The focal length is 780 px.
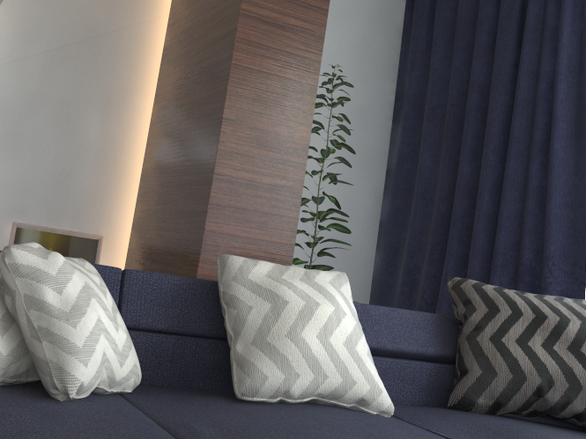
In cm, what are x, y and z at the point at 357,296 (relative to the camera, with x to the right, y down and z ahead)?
(40, 48, 501)

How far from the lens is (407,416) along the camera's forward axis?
2.42 metres

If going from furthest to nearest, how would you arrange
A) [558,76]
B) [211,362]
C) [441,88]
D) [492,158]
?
[441,88] → [492,158] → [558,76] → [211,362]

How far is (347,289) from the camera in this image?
8.13 ft

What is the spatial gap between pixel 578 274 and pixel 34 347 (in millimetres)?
2717

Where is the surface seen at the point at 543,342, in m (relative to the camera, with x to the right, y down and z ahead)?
(0.82, 0.40, 2.68)

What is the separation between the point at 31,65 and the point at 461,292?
262 centimetres

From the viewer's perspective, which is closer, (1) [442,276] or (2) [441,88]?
(1) [442,276]

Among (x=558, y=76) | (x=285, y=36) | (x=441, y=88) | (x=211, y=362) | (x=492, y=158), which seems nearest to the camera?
(x=211, y=362)

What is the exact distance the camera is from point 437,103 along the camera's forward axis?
4.74 metres

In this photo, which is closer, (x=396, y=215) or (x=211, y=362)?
(x=211, y=362)

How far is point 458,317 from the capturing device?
2.82m

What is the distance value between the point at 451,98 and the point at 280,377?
9.47 feet

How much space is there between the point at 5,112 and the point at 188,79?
1.03 m

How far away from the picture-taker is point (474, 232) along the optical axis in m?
4.24

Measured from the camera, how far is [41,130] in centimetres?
415

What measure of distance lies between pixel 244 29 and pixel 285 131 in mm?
503

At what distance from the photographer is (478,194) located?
4.26 m

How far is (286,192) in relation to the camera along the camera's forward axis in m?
3.57

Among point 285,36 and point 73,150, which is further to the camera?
point 73,150

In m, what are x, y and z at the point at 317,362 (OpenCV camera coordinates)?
(0.07, 0.39, 2.19)

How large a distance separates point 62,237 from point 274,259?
1356 millimetres

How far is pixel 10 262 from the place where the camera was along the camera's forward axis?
1782 mm
